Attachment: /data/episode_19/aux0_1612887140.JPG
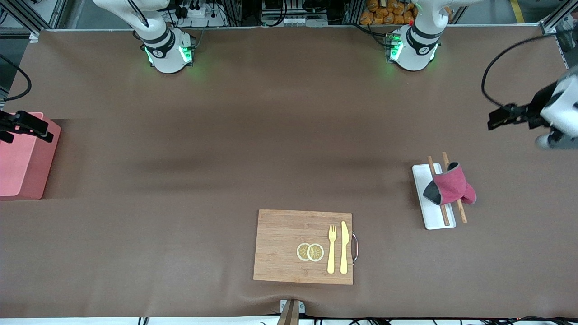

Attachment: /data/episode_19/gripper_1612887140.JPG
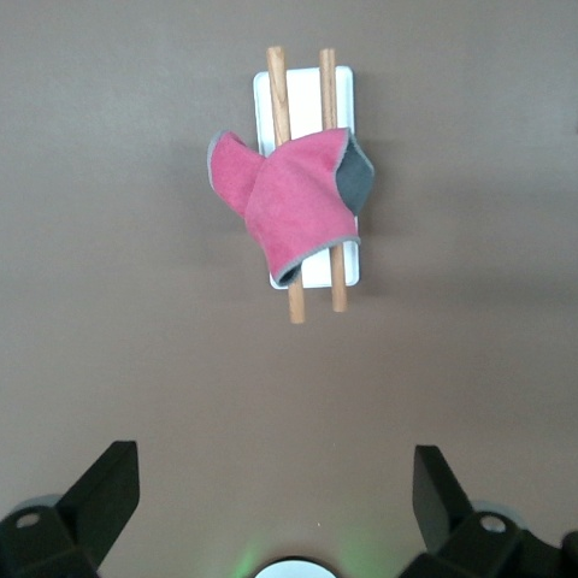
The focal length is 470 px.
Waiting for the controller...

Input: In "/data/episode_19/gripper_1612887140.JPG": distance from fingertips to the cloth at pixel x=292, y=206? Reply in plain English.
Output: Approximately 25.9 centimeters.
